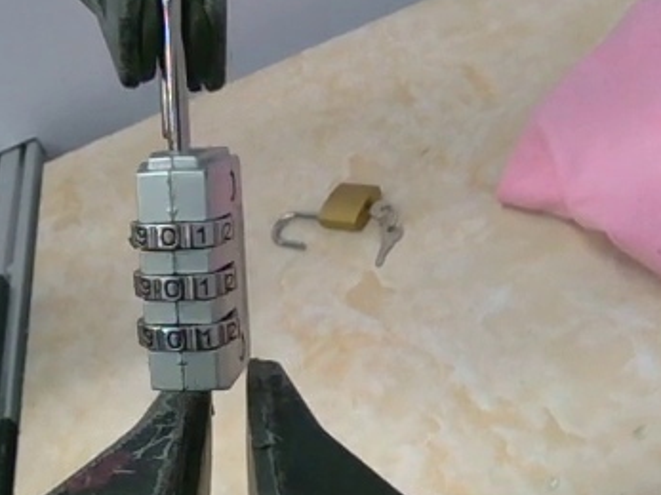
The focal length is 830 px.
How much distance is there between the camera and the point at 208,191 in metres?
0.106

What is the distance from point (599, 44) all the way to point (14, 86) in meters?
0.524

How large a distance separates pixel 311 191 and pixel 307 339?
143 millimetres

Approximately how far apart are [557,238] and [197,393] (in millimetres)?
409

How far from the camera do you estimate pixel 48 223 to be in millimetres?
690

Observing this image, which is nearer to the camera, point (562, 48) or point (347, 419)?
point (347, 419)

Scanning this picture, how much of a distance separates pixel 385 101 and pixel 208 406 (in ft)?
1.834

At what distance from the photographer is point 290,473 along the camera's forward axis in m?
0.091

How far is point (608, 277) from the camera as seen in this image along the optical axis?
0.466 metres

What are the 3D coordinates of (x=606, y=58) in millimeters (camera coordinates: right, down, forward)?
(179, -124, 559)

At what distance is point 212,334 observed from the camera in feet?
0.355

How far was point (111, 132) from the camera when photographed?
2.712 feet

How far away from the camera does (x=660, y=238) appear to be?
43.5 cm

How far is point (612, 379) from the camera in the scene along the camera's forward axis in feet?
1.373

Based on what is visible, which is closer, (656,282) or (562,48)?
(656,282)

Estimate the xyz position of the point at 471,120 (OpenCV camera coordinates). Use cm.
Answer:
(9.9, -9.1, 60.5)

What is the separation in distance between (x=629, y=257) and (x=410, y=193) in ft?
0.505

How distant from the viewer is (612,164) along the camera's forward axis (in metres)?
0.474

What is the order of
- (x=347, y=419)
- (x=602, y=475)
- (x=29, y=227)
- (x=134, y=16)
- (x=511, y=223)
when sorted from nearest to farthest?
(x=134, y=16) < (x=602, y=475) < (x=347, y=419) < (x=511, y=223) < (x=29, y=227)

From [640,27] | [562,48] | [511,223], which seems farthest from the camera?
[562,48]

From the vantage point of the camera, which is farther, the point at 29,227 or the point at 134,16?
the point at 29,227

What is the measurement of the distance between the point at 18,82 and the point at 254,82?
0.233m

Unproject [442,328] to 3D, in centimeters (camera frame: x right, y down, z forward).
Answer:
(6.2, 4.6, 47.5)
